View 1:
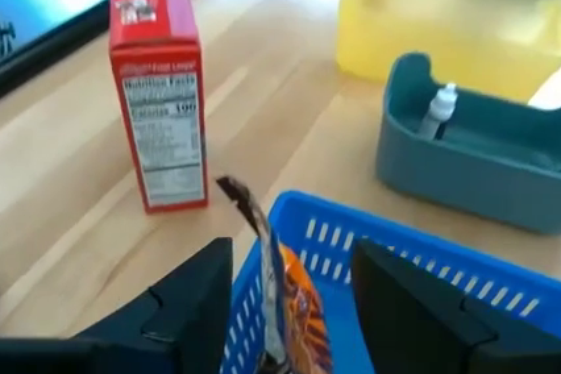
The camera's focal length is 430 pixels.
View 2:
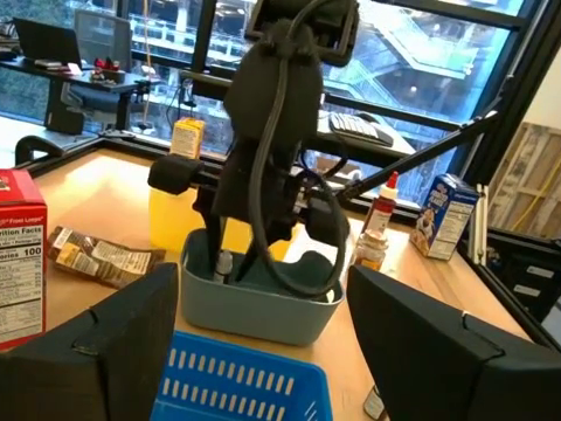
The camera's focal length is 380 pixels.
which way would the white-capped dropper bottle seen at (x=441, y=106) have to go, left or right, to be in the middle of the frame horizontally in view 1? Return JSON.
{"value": "left"}
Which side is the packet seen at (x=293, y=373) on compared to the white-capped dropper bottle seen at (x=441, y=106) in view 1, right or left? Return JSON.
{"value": "left"}
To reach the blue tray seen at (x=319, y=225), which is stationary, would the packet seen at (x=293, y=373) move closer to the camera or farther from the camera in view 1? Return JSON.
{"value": "farther"}
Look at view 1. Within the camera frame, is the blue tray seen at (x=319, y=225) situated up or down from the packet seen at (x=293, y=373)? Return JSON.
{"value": "up"}
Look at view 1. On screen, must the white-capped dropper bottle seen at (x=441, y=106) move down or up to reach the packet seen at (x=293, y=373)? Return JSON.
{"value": "down"}
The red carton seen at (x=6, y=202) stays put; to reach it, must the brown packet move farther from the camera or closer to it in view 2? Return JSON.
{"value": "closer"}
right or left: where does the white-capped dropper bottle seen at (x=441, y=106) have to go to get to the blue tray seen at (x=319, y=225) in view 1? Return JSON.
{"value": "left"}
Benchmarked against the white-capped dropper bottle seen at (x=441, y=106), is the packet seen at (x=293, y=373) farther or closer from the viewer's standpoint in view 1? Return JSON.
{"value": "closer"}
